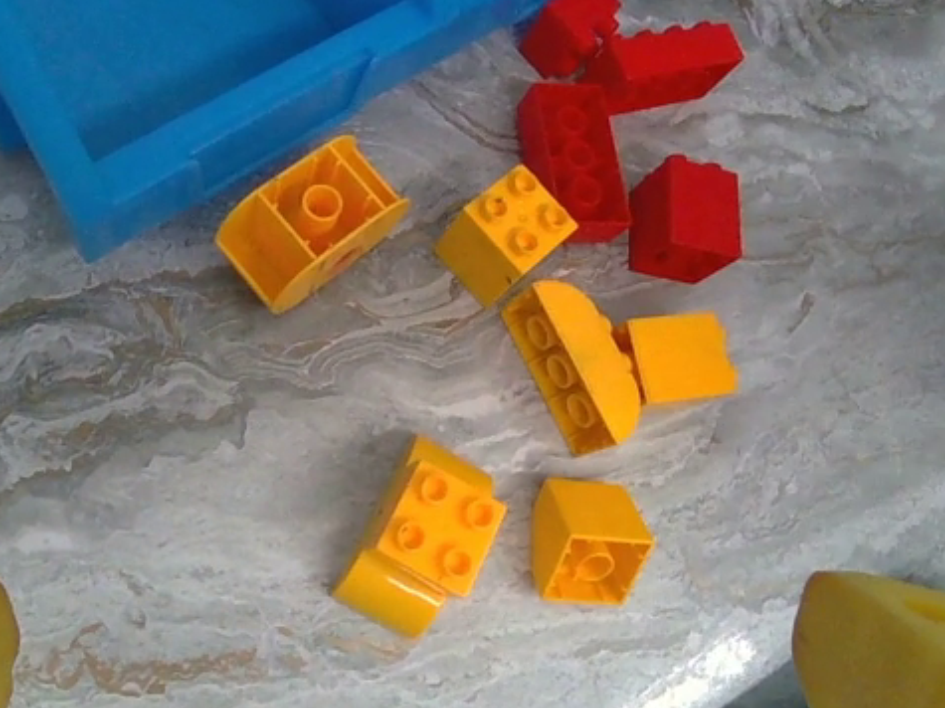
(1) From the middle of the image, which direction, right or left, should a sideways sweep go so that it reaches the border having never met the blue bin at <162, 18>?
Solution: right
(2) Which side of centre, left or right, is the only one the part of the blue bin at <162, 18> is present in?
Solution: left
